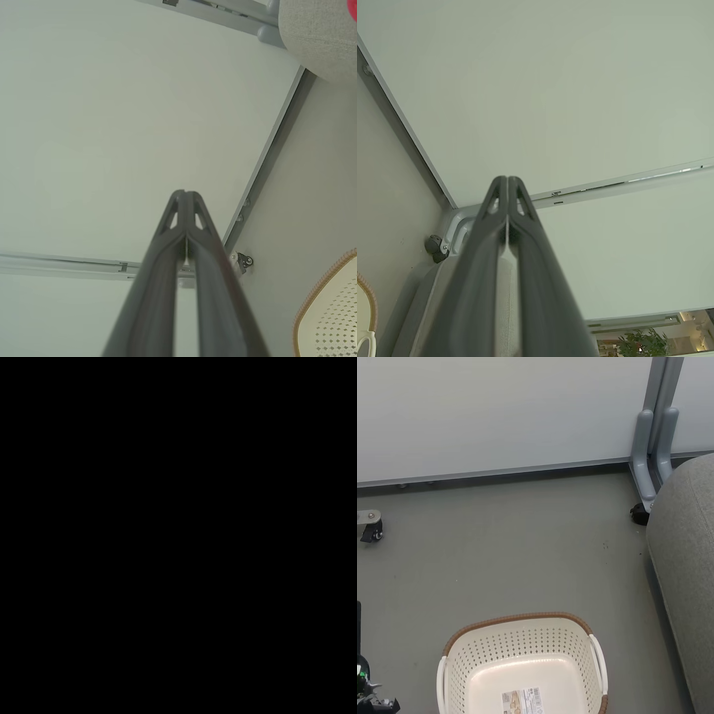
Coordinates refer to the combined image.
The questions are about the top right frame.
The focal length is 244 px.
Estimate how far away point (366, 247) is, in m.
0.632
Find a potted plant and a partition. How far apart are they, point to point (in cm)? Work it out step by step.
Potted plant: pixel (641, 342), depth ≈ 409.9 cm
Partition: pixel (579, 98), depth ≈ 71.3 cm
Offset across the image ≈ 389.0 cm
Depth offset = 409.9 - 71.3 = 338.6 cm
Distance = √(offset across the image² + depth offset²) = √(389.0² + 338.6²) = 515.7 cm
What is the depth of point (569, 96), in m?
0.712
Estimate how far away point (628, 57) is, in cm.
63.4
